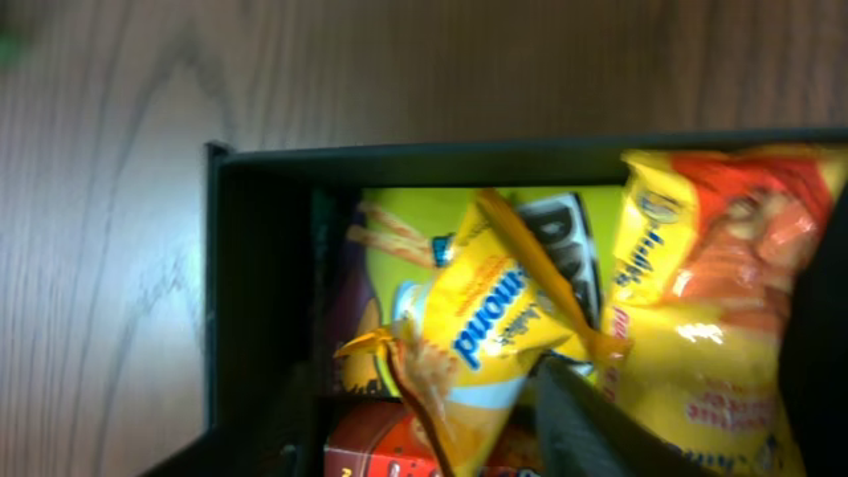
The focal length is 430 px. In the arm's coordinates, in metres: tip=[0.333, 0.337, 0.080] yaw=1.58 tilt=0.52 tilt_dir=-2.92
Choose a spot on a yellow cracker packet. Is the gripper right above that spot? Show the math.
Yellow cracker packet: at (460, 351)
Spot straight below the gripper: (429, 369)
Error right in the image ≈ 0.009 m
Error up in the image ≈ 0.006 m
Image right, in the arm's axes = (cos(yaw), sin(yaw)) = (cos(1.58), sin(1.58)) = (-0.009, 1.000)
Image up, in the arm's axes = (-sin(yaw), cos(yaw)) = (-1.000, -0.009)
Move = error right × image right + error up × image up = 0.009 × (-0.009, 1.000) + 0.006 × (-1.000, -0.009) = (-0.006, 0.009) m
Target = tip + move = (0.333, 0.337) + (-0.006, 0.009) = (0.327, 0.346) m
Distance to move = √((-0.006)² + 0.009²) = 0.011 m
Lined up (within 0.02 m)? 0.011 < 0.02, so yes
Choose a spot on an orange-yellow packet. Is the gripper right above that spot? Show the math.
Orange-yellow packet: at (725, 212)
Spot straight below the gripper: (429, 369)
Error right in the image ≈ 0.075 m
Error up in the image ≈ 0.042 m
Image right, in the arm's axes = (cos(yaw), sin(yaw)) = (cos(1.58), sin(1.58)) = (-0.009, 1.000)
Image up, in the arm's axes = (-sin(yaw), cos(yaw)) = (-1.000, -0.009)
Move = error right × image right + error up × image up = 0.075 × (-0.009, 1.000) + 0.042 × (-1.000, -0.009) = (-0.043, 0.075) m
Target = tip + move = (0.333, 0.337) + (-0.043, 0.075) = (0.290, 0.412) m
Distance to move = √((-0.043)² + 0.075²) = 0.086 m
Lined up (within 0.02 m)? 0.086 ≥ 0.02, so no
